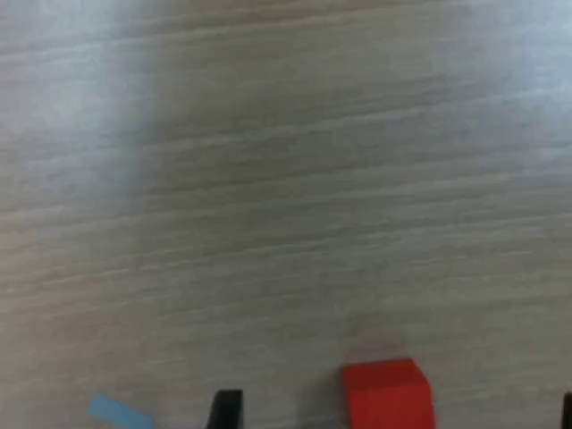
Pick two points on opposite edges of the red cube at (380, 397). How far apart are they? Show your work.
Real size ≈ 2.6 cm
Opposite edges: (347, 401), (430, 392)
Size in pixels = √((430 − 347)² + (401 − 392)²) = 83 px
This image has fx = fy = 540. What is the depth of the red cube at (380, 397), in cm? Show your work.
Depth = focal length × real size ÷ size in pixels = 540 × 2.6 ÷ 83 = 16.9 cm
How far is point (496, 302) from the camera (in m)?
0.195
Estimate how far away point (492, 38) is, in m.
0.193
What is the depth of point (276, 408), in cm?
19.5
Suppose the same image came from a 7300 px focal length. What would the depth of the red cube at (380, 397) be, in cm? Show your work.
Depth = focal length × real size ÷ size in pixels = 7300 × 2.6 ÷ 83 = 228.7 cm
